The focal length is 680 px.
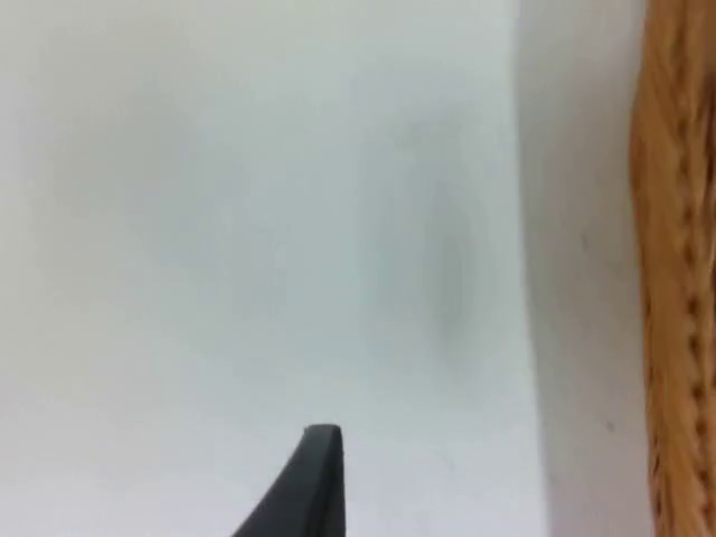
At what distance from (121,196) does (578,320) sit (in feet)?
0.633

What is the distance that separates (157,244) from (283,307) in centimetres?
5.6

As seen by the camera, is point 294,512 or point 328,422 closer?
point 294,512

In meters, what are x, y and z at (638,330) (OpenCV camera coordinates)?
(0.115, 0.021, 0.288)

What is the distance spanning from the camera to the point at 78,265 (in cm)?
27.0

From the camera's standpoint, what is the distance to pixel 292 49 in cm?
28.9

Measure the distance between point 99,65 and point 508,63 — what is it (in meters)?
0.171

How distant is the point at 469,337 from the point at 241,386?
0.094 meters

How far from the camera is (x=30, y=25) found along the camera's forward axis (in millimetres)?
279

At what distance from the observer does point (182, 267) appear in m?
0.274

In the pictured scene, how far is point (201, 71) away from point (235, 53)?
0.052 ft

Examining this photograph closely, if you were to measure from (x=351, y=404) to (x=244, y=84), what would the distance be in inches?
5.46

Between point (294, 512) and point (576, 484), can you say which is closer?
point (294, 512)

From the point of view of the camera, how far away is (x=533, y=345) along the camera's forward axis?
283 mm

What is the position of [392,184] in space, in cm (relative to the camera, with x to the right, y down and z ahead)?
(1.2, -4.1, 28.7)

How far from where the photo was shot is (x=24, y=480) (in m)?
0.258

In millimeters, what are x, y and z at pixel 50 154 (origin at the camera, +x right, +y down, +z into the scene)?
(-123, -50, 274)

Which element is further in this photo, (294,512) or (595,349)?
(595,349)

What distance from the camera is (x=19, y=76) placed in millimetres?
277

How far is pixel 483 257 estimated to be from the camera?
0.286m

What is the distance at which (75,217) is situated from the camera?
27.3 cm
